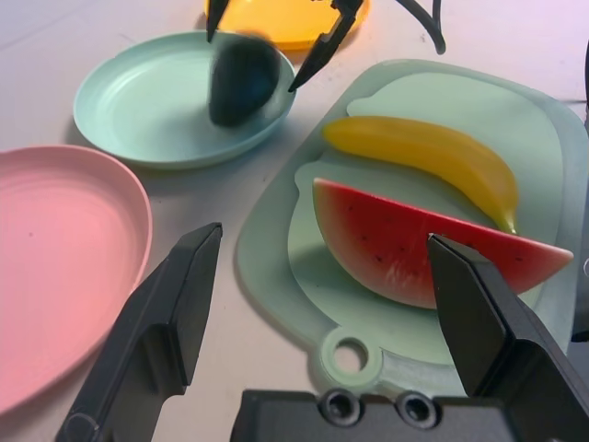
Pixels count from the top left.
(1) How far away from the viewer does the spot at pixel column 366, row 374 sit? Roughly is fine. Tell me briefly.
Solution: Roughly 20 centimeters from the viewpoint.
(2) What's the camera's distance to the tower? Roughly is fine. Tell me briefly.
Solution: I don't see the tower anywhere in the frame.
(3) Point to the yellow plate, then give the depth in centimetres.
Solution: column 284, row 17, 43 centimeters
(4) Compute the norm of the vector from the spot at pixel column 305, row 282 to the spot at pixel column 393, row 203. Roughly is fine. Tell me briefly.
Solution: Best guess: 8 centimeters.
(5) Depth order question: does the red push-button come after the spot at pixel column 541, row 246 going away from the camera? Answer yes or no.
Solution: The camera can't see the red push-button from here.
